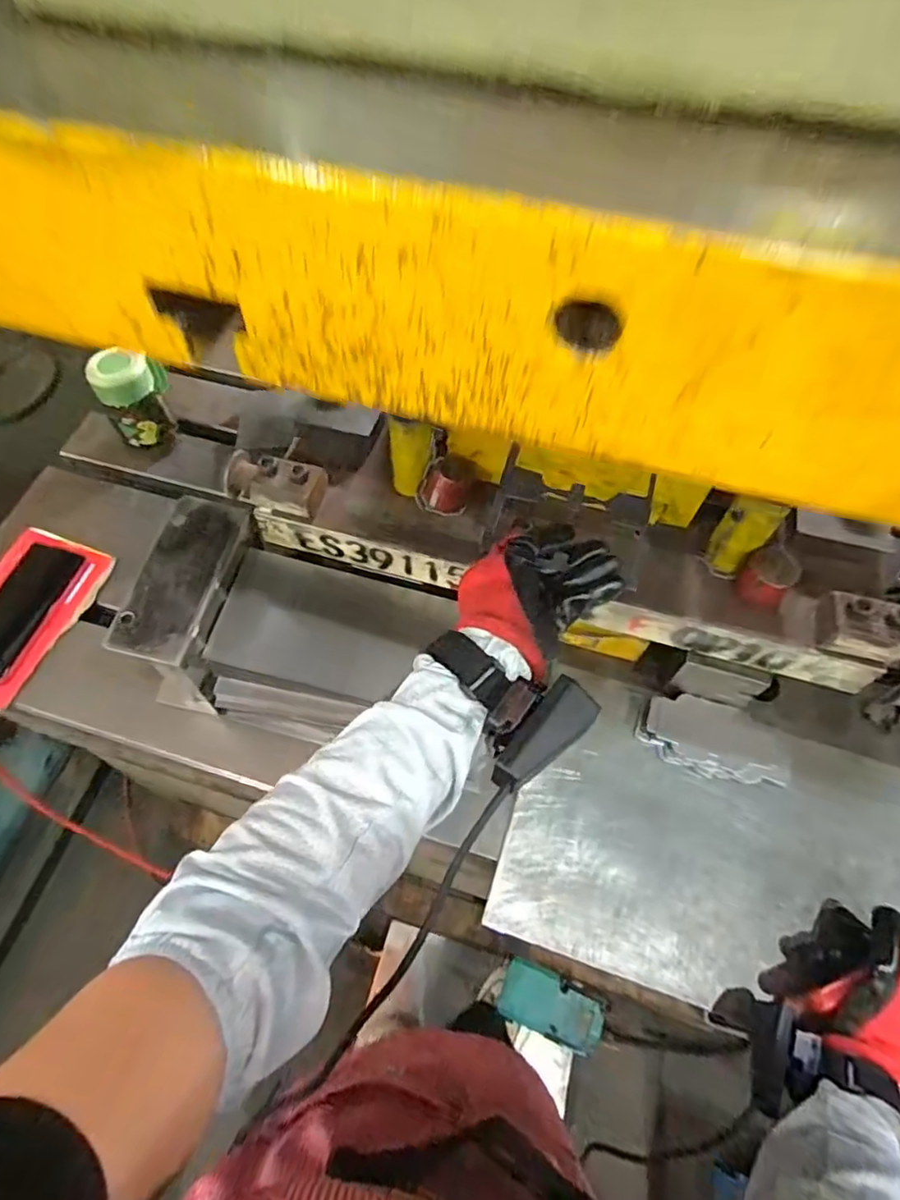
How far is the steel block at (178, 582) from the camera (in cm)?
56.7
